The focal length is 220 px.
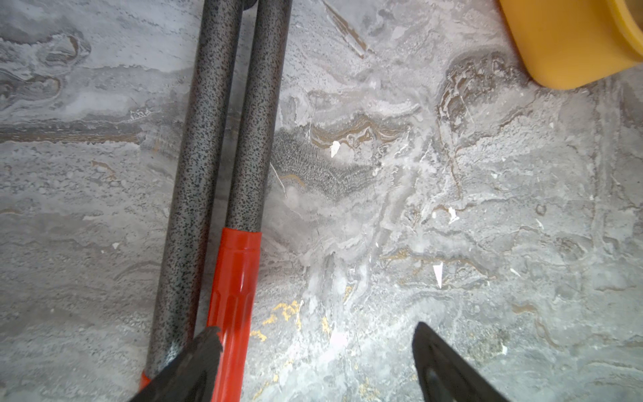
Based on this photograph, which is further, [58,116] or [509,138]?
[509,138]

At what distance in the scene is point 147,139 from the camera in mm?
148

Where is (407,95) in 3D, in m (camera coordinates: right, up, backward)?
(0.077, 0.087, -0.193)

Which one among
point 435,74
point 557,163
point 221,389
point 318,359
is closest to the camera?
point 221,389

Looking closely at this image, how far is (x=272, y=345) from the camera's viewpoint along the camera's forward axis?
0.156m

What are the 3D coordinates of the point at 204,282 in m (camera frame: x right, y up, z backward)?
(-0.075, -0.049, -0.152)

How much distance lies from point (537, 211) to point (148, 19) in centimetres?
35.4

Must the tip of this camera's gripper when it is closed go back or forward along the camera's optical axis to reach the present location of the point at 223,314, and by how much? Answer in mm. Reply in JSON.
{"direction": "forward", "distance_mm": 34}

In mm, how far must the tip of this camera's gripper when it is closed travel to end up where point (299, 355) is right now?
82

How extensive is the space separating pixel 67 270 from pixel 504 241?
1.077ft

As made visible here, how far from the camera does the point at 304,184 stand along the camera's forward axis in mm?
169

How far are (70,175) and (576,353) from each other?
1.424 feet

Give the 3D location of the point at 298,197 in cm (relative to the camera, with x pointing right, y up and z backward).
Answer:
(-1.4, 0.5, -16.7)

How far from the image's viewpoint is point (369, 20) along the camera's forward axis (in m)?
0.189

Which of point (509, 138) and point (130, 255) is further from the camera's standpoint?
point (509, 138)

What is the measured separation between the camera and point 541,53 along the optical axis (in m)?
0.201

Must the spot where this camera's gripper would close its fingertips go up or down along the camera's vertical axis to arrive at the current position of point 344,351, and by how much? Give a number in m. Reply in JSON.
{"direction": "down", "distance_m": 0.051}

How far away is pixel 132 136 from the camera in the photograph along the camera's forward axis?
14.6cm

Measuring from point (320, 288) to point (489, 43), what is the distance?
266mm

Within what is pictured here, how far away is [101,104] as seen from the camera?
0.469ft

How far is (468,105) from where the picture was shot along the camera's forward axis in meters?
0.206

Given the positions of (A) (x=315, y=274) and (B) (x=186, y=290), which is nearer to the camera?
(B) (x=186, y=290)

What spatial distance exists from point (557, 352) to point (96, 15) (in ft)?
1.466

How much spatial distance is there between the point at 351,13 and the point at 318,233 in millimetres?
171

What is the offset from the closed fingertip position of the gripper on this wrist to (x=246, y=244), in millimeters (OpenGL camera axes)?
(-42, 29, -40)

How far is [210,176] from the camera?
0.436 ft

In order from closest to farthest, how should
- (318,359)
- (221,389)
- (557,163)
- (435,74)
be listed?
(221,389)
(318,359)
(435,74)
(557,163)
